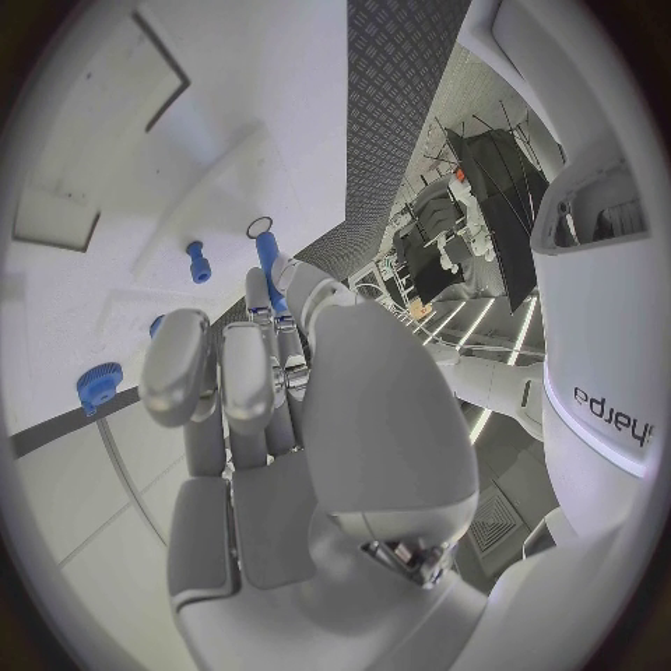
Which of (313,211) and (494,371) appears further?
(494,371)

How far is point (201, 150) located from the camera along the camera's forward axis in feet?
0.19

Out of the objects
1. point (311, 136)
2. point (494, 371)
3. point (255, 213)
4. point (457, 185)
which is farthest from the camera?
point (457, 185)

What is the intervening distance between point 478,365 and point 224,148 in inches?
19.09

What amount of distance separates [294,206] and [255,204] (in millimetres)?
42

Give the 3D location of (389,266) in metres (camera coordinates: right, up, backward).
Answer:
(1.064, 0.978, -3.170)

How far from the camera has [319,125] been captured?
9.2cm

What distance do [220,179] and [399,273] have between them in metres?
3.44

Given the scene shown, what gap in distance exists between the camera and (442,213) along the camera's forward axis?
145.8 centimetres

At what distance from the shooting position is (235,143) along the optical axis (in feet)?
0.23

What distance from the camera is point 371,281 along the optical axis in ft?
8.72

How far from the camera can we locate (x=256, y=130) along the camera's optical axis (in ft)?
0.24

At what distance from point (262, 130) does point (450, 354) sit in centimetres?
47.7

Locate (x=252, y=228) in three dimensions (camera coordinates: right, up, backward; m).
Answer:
(-0.063, 0.070, -0.137)

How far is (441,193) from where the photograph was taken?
53.70 inches

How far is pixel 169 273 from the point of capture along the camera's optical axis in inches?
4.22

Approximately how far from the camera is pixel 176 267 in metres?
0.11

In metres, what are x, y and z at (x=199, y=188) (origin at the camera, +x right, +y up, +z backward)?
(-0.069, 0.062, -0.074)

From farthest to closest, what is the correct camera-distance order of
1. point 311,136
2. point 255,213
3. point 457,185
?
point 457,185 > point 255,213 > point 311,136

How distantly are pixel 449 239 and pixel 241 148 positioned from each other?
2.90 m

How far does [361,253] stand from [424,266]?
2.56 meters

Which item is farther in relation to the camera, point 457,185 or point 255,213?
point 457,185
